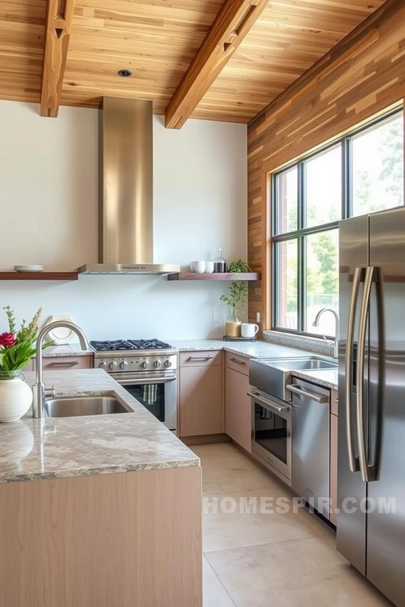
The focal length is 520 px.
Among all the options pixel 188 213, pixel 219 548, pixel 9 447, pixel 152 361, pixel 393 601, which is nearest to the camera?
pixel 9 447

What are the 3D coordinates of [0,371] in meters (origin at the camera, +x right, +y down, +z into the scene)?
(-0.73, 0.25, 1.87)

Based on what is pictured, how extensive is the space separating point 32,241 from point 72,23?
2.03m

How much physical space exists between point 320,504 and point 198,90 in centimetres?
309

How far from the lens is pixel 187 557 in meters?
1.51

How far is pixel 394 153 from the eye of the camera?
3186mm

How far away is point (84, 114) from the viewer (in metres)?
4.83

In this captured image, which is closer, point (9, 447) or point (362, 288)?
point (9, 447)

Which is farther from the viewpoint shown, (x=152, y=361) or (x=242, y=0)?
(x=152, y=361)

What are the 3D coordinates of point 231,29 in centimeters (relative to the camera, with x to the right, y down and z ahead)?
(17, -164, 309)

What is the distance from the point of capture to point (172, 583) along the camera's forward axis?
1.50 m

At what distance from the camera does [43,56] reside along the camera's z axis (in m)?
3.63

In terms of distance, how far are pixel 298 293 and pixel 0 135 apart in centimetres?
298

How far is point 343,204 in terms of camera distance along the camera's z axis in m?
3.68

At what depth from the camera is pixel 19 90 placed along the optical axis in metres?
4.43

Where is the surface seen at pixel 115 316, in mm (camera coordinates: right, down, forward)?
(-829, 126, 4938)

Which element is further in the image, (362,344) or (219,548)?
(219,548)

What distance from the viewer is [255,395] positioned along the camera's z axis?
12.6 ft

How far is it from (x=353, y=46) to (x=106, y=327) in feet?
10.2

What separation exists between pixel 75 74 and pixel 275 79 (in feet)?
5.29

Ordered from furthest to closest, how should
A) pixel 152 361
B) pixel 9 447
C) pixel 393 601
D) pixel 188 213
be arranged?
pixel 188 213, pixel 152 361, pixel 393 601, pixel 9 447

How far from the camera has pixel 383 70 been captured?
3098mm

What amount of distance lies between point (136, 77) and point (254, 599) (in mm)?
3772
